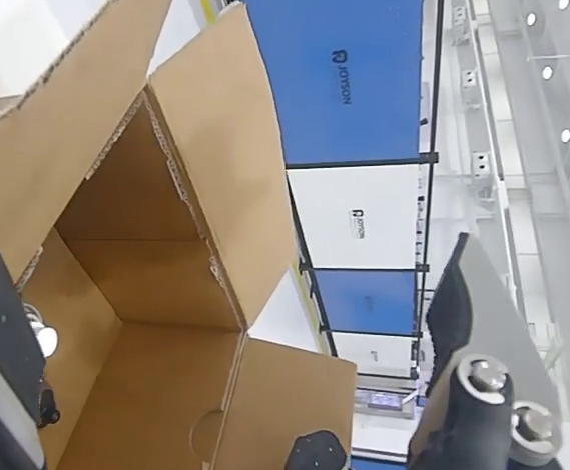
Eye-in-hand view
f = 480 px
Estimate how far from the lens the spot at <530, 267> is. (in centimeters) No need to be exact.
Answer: 648 cm
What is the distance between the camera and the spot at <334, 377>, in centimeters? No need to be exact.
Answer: 49 cm
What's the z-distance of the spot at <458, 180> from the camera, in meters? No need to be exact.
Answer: 6.58 m
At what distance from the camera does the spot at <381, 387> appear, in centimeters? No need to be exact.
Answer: 625 cm
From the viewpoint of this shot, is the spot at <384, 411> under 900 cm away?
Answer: Yes
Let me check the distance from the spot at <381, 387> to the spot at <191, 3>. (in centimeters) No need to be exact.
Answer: 527 cm
